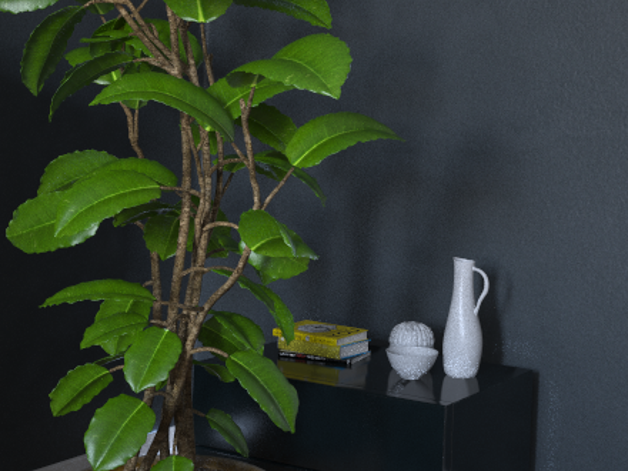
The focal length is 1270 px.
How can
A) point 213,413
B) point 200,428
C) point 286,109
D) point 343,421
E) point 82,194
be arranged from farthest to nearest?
point 286,109 → point 200,428 → point 343,421 → point 213,413 → point 82,194

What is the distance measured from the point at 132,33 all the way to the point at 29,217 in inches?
15.6

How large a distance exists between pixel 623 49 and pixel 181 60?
3.74ft

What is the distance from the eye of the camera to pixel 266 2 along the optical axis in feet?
7.77

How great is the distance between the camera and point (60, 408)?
233 centimetres

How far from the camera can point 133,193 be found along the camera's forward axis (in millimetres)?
2101

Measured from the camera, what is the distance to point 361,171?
3296 mm

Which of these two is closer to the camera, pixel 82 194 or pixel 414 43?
pixel 82 194

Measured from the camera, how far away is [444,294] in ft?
10.5

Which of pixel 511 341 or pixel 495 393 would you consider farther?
pixel 511 341

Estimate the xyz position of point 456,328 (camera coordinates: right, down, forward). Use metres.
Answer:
(0.32, 0.21, 2.86)

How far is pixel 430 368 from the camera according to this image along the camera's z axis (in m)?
2.85

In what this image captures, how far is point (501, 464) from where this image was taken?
2881mm

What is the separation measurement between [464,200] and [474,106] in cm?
24

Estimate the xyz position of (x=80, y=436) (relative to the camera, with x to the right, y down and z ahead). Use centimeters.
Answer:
(-59, 50, 328)

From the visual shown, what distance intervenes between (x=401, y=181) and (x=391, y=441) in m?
0.79

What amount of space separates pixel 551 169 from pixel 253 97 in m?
1.08

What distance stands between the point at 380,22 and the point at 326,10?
93 centimetres

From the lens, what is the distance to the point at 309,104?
11.1ft

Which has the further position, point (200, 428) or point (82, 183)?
point (200, 428)

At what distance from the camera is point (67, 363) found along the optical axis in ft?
10.5

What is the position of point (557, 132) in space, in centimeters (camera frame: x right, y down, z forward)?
(58, -25, 299)

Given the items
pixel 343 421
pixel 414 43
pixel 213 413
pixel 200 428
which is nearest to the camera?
pixel 213 413
